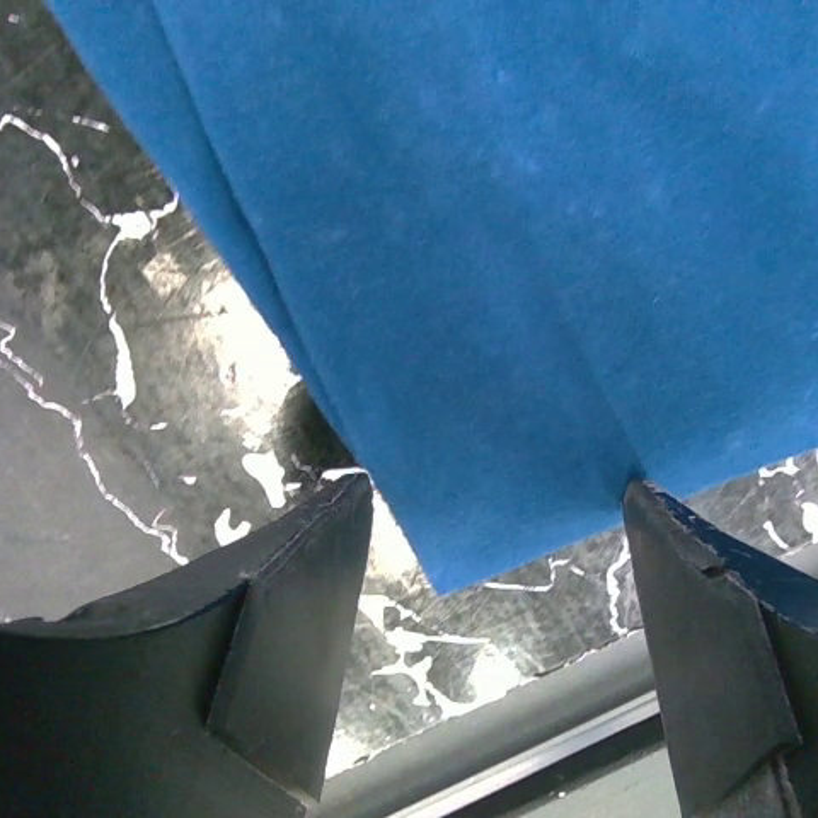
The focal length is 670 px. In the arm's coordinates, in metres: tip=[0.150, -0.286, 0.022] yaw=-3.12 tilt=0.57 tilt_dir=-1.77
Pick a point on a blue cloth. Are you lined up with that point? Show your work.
Blue cloth: pixel (566, 247)
Going straight down, the gripper lands at: (496, 493)
Offset right in the picture ≈ 0.014 m
Offset up in the picture ≈ 0.056 m
Picture right, in the arm's axes = (cos(yaw), sin(yaw)) = (cos(-3.12), sin(-3.12)) = (-1.000, -0.022)
Picture up, in the arm's axes = (-sin(yaw), cos(yaw)) = (0.022, -1.000)
Move = offset right × picture right + offset up × picture up = 0.014 × (-1.000, -0.022) + 0.056 × (0.022, -1.000) = (-0.013, -0.056) m
Target = tip + move = (0.150, -0.286) + (-0.013, -0.056) = (0.137, -0.342) m
Length of the move = √((-0.013)² + (-0.056)²) = 0.057 m
Lined up (within 0.02 m)? 0.057 ≥ 0.02, so no
